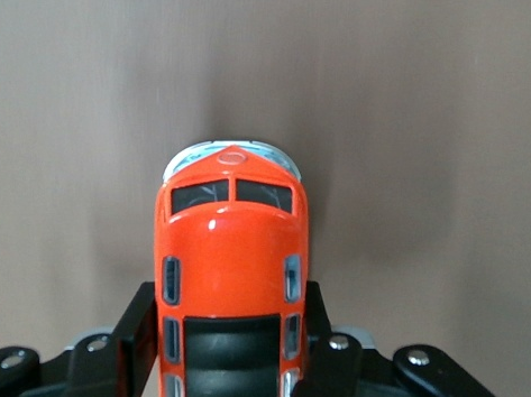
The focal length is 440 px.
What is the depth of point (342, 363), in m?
0.106
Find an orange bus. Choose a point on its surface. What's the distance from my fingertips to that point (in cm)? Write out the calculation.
Where the fingertips would meet: pixel (228, 303), depth ~ 16.4 cm
Orange bus: pixel (231, 204), depth ~ 12.1 cm
Forward = object depth - fingertip depth = 12.1 - 16.4 = -4.3 cm
Right of the fingertips ~ 0.4 cm
Down from the fingertips ~ -4.4 cm
Straight-line distance = sqrt(forward**2 + right**2 + down**2) = sqrt((-4.3)**2 + 0.4**2 + (-4.4)**2) = 6.2 cm
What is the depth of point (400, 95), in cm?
16.4
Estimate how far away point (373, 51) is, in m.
0.161
